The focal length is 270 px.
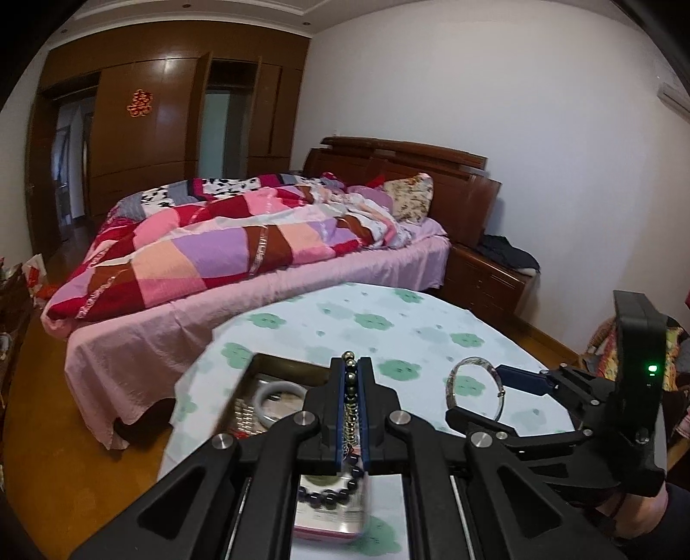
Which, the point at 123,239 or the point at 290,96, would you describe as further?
the point at 290,96

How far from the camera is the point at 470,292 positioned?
59.11 inches

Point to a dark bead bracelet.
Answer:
(329,495)

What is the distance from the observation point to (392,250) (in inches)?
51.85

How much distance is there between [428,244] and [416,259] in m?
0.194

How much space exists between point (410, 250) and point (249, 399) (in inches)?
48.66

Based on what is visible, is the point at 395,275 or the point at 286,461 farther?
the point at 395,275

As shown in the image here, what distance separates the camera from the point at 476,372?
1.303 feet

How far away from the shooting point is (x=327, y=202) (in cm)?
155.6

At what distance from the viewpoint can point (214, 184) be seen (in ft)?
5.726

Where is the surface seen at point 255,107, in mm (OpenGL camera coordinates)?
(-1088, 2238, -2395)

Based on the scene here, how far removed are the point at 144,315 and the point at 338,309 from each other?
0.573 meters

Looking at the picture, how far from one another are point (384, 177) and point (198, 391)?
195.9 cm

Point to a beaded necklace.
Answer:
[350,400]

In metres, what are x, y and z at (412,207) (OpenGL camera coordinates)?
(0.414, 0.570, -1.600)

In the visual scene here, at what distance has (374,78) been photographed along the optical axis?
76.39 inches

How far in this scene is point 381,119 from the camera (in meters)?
2.054

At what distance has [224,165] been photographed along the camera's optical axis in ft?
10.773

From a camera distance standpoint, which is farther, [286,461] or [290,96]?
[290,96]
